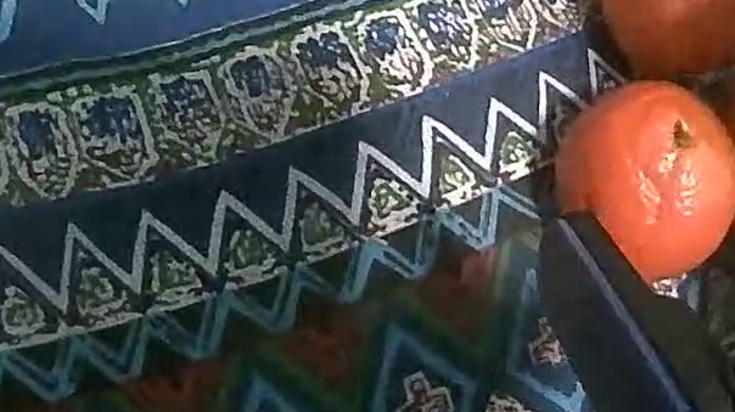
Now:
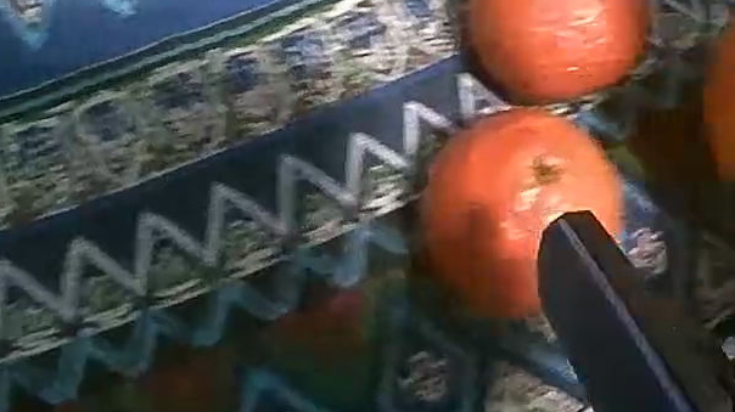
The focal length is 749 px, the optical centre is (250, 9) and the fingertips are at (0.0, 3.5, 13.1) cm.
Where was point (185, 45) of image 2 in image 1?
[331, 6]
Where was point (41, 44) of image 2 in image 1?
out of view
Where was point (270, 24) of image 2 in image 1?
out of view
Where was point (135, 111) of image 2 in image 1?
[282, 68]
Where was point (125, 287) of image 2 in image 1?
[270, 242]
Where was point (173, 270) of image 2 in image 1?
[318, 226]
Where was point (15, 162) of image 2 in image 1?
[162, 113]
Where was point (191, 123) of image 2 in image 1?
[338, 82]
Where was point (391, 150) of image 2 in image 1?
[523, 117]
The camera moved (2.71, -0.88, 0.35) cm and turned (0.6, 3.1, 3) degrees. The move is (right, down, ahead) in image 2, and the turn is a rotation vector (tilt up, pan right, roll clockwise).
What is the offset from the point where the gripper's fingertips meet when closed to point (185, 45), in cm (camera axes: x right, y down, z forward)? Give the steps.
Match in image 1: (331, 6)
Lens distortion: small
Without the rotation = (331, 6) rotated by (-0.6, -3.1, -3) degrees = (290, 11)
Disparity in x = 290 − 185 = 105 px
Pixels from centre = 290 − 250 = 40 px
Depth = (focal length × move right − pixels from centre × move ahead) / disparity = (749 × 2.71 − 40 × 0.35) / 105 = (2029.79 − 14) / 105 = 2015.79 / 105 = 19.2 cm
Right of the camera = (x − centre x) × depth / focal length = (185 − 250) × 19.2 / 749 = -1.7 cm
Down from the camera = (y − centre y) × depth / focal length = (45 − 9) × 19.2 / 749 = 0.9 cm
From the fingertips = (right, down, depth) − fingertips = (-1.7, 0.9, 19.2) − (0.0, 3.5, 13.1) = (-1.7, -2.6, 6.1) cm
Between the fingers? no
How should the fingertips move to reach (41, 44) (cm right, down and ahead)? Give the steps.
Match in image 1: out of view, so can't triangulate
Depth by eye ≈ 18.5 cm
Right of the camera = (x − centre x) × depth / focal length = (41 − 250) × 18.5 / 749 = -5.2 cm
Down from the camera = (y − centre y) × depth / focal length = (44 − 9) × 18.5 / 749 = 0.9 cm
From the fingertips = (right, down, depth) − fingertips = (-5.2, 0.9, 18.5) − (0.0, 3.5, 13.1) = (-5.2, -2.6, 5.4) cm
Between the fingers? no
